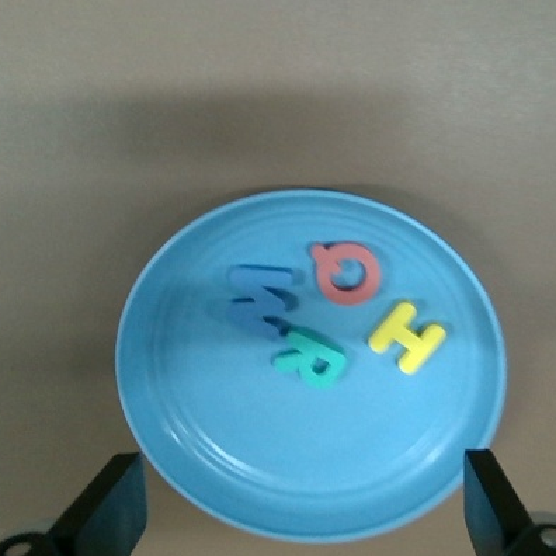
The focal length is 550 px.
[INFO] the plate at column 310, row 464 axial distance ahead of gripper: 0.135 m
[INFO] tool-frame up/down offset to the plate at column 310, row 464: down: 0.071 m
